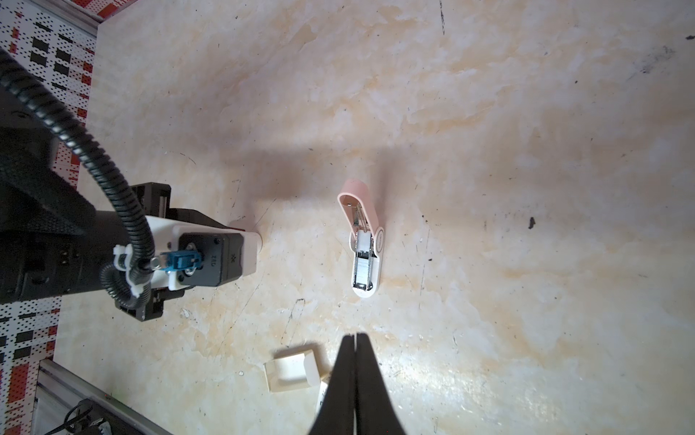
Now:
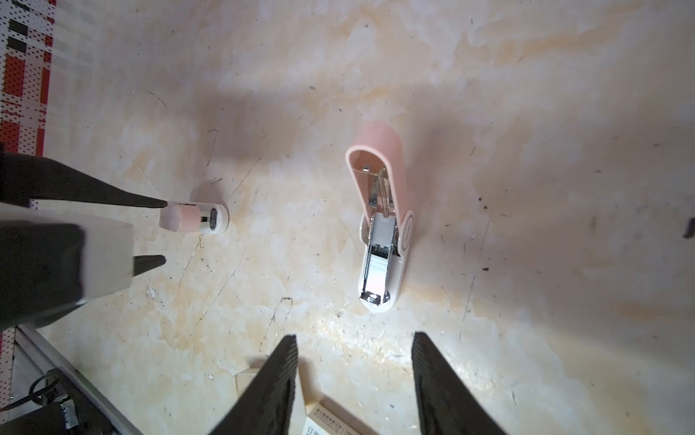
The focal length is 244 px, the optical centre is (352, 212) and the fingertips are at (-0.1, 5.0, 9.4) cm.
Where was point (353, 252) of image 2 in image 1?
[346, 259]
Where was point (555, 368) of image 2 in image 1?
[475, 316]
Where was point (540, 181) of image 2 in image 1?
[455, 203]
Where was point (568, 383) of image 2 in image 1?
[483, 324]
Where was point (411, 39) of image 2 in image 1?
[374, 118]
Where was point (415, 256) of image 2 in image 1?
[387, 256]
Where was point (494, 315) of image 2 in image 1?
[438, 288]
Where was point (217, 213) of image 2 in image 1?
[243, 242]
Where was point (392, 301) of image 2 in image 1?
[374, 289]
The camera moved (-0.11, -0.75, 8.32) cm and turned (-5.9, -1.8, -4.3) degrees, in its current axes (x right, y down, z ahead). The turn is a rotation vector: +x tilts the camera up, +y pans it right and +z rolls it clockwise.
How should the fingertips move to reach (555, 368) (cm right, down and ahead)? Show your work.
Match in image 1: (475, 316)
Lens distortion: small
Corrected for the turn = (475, 316) rotated by (5.9, 1.8, 4.3) degrees = (473, 298)
Parallax in x = 473 − 555 = -82 px
Pixels from centre = 473 − 352 = 121 px
Depth = (focal length × move right − pixels from centre × move ahead) ÷ parallax = (244 × (-0.11) − 121 × 8.32) ÷ (-82) = (-26.84 − 1006.72) ÷ (-82) = -1033.56 ÷ (-82) = 12.6 cm
Right of the camera ≈ 10.5 cm
Down from the camera ≈ 7.5 cm
Offset = (right, down, depth) − fingertips = (10.5, 7.5, 12.6) − (-0.1, 5.0, 9.4) = (10.6, 2.5, 3.2) cm
Between the fingers? no
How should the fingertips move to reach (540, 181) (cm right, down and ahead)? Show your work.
Match in image 1: (455, 203)
Lens distortion: small
Corrected for the turn = (455, 203) rotated by (5.9, 1.8, 4.3) degrees = (466, 186)
Parallax in x = 466 − 540 = -74 px
Pixels from centre = 466 − 352 = 114 px
Depth = (focal length × move right − pixels from centre × move ahead) ÷ parallax = (244 × (-0.11) − 114 × 8.32) ÷ (-74) = (-26.84 − 948.48) ÷ (-74) = -975.32 ÷ (-74) = 13.2 cm
Right of the camera = (x − centre x) × depth ÷ focal length = (540 − 352) × 13.2 ÷ 244 = 10.2 cm
Down from the camera = (y − centre y) × depth ÷ focal length = (181 − 212) × 13.2 ÷ 244 = -1.7 cm
Offset = (right, down, depth) − fingertips = (10.2, -1.7, 13.2) − (-0.1, 5.0, 9.4) = (10.3, -6.7, 3.8) cm
Between the fingers? no
